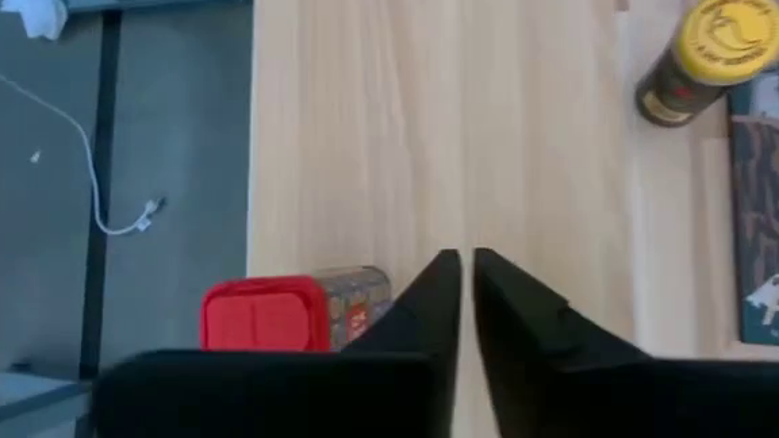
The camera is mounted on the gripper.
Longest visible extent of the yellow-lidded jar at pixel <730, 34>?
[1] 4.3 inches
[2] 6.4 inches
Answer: 1
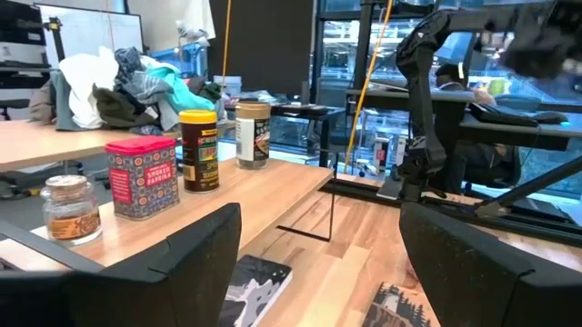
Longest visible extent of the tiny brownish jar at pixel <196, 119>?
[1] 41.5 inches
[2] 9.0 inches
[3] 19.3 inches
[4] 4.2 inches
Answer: 4
